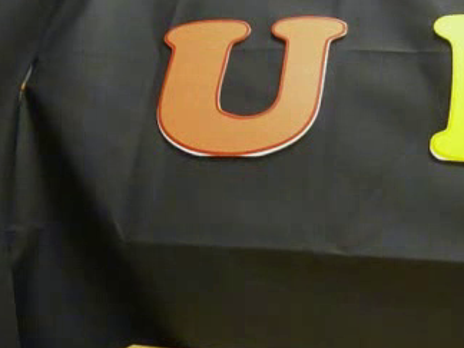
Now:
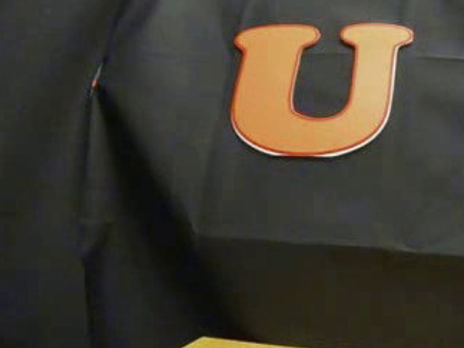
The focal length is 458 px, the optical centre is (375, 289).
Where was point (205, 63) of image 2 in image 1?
[135, 62]
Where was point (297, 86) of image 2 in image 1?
[225, 83]
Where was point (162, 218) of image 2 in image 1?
[89, 223]
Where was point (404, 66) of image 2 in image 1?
[336, 60]
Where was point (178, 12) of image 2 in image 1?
[110, 10]
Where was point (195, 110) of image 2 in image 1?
[123, 111]
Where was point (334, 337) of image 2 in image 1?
[264, 342]
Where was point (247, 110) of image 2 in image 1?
[173, 110]
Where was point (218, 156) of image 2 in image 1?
[144, 158]
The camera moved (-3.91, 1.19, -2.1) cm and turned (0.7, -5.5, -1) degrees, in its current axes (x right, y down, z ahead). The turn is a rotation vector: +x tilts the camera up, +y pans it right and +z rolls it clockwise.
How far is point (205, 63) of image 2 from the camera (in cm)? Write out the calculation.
In image 1: (135, 62)
Lens distortion: too large to triangulate
Depth ≈ 61.4 cm
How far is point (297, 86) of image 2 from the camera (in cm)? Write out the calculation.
In image 1: (225, 83)
Lens distortion: too large to triangulate
Depth ≈ 64.2 cm
